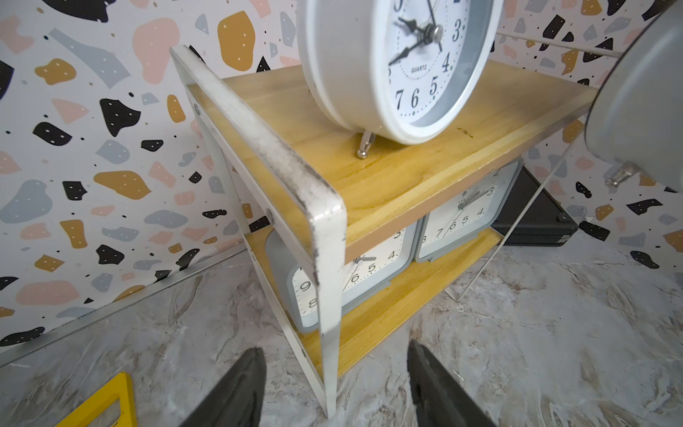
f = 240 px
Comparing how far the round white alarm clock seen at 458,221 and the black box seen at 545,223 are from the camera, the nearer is the round white alarm clock.
